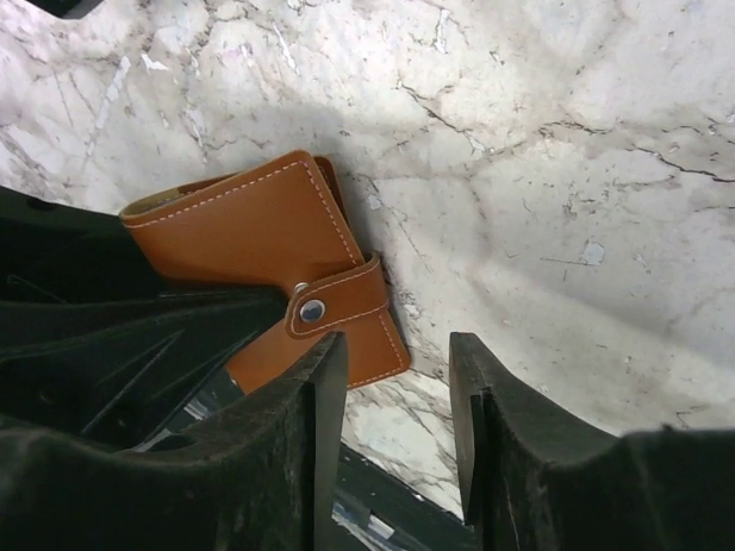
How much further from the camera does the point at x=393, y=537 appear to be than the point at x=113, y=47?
roughly 44 mm
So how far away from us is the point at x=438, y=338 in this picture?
roughly 206 mm
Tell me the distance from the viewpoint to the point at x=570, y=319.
roughly 164 mm
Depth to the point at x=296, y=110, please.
roughly 201 mm
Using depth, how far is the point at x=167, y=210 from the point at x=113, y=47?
roughly 130 mm
